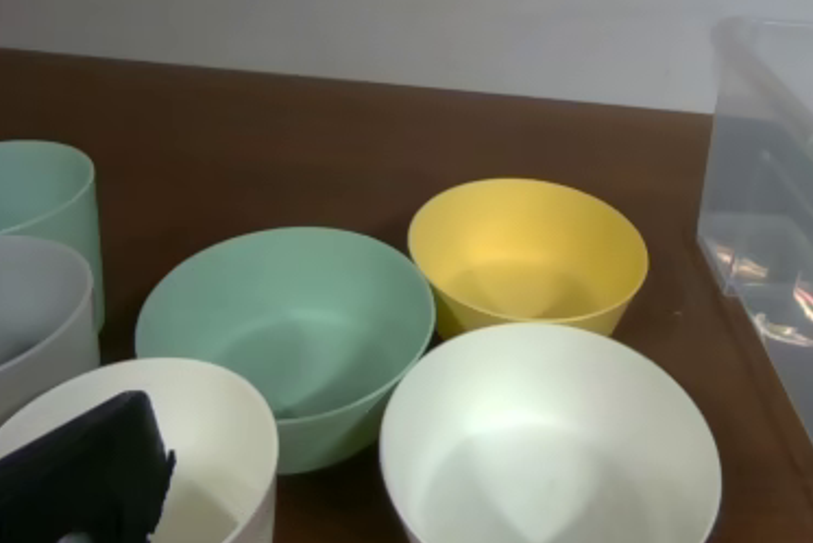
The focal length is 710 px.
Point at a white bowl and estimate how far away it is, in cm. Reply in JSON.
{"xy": [554, 461], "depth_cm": 28.9}
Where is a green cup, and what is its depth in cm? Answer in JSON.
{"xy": [7, 186], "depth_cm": 31.1}
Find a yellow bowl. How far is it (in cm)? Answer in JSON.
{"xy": [530, 254], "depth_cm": 40.9}
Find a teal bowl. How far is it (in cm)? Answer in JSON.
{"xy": [297, 306], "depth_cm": 34.8}
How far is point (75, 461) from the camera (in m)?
0.076
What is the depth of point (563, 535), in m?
0.263
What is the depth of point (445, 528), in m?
0.257
